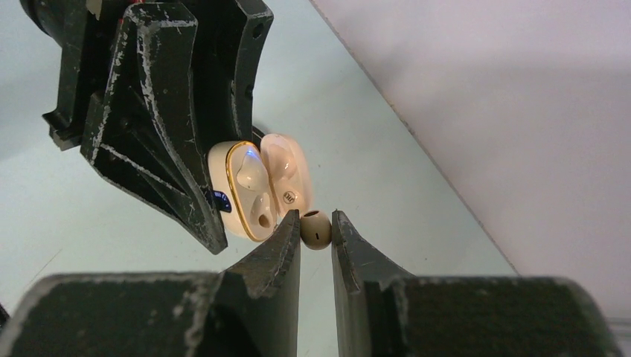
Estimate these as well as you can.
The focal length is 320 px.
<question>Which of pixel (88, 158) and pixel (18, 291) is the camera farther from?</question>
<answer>Pixel (18, 291)</answer>
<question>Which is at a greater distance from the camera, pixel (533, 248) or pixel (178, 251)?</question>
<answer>Pixel (533, 248)</answer>
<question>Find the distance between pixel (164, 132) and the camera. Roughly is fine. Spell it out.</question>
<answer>Thirteen centimetres</answer>
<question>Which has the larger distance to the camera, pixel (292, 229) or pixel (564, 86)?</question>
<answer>Pixel (564, 86)</answer>
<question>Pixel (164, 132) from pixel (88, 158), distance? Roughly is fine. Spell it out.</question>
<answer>Six centimetres</answer>
